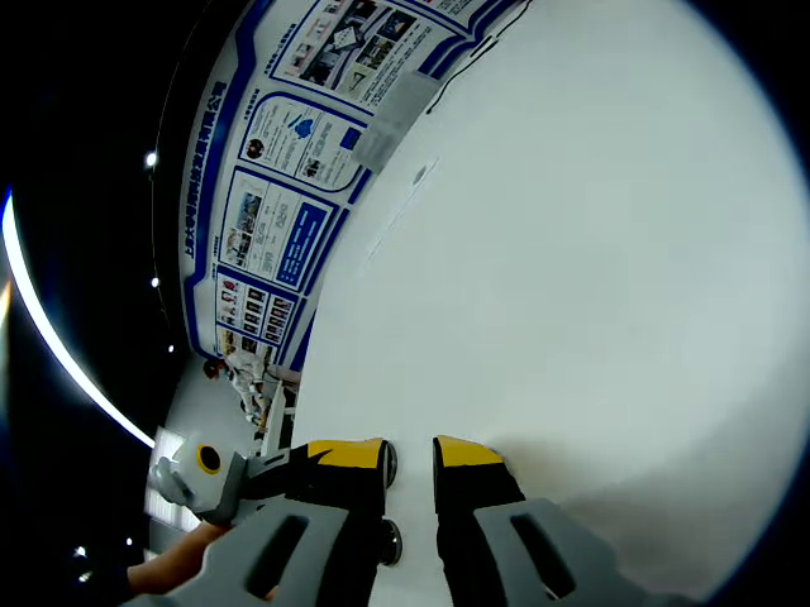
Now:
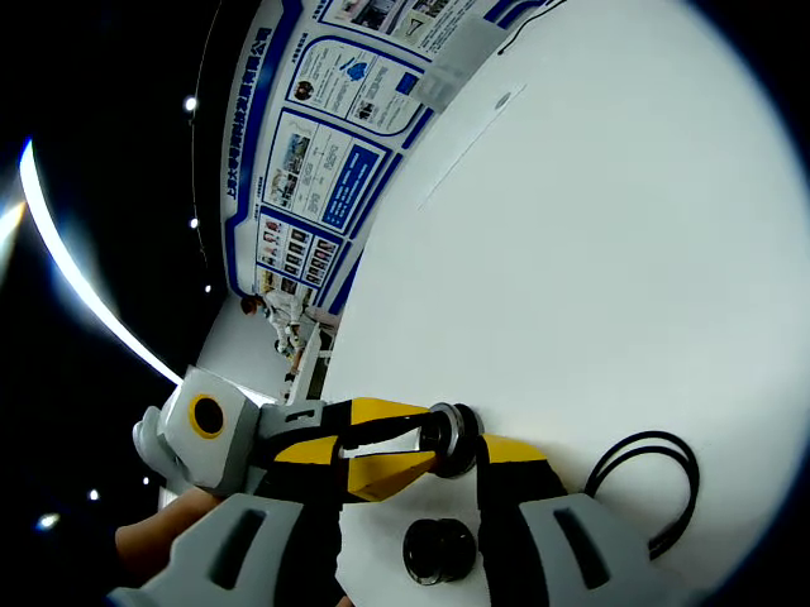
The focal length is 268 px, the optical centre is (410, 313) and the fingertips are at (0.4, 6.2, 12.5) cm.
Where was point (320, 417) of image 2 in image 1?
[288, 458]
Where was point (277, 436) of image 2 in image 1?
[259, 476]
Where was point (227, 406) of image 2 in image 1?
[222, 451]
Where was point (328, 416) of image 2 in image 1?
[290, 456]
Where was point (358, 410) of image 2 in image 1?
[310, 449]
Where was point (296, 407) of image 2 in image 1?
[271, 455]
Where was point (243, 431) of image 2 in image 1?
[235, 470]
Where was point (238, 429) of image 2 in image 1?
[232, 467]
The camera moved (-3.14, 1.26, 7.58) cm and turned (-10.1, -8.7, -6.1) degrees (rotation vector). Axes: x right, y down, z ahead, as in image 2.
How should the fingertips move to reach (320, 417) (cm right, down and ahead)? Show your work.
Match in image 1: (288, 458)
Lens distortion: too large to triangulate
Estimated depth ~ 15.7 cm
Right of the camera ~ -5.8 cm
Down from the camera ~ 6.7 cm
Offset = (right, down, depth) - fingertips = (-5.8, 6.7, 15.7) - (0.4, 6.2, 12.5) = (-6.2, 0.5, 3.2) cm
Would the fingertips close on that exact spot? no
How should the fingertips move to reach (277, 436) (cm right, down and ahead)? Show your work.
Match in image 1: (259, 476)
Lens distortion: too large to triangulate
Estimated depth ~ 15.0 cm
Right of the camera ~ -8.9 cm
Down from the camera ~ 8.3 cm
Offset = (right, down, depth) - fingertips = (-8.9, 8.3, 15.0) - (0.4, 6.2, 12.5) = (-9.3, 2.1, 2.5) cm
Would the fingertips close on that exact spot? no
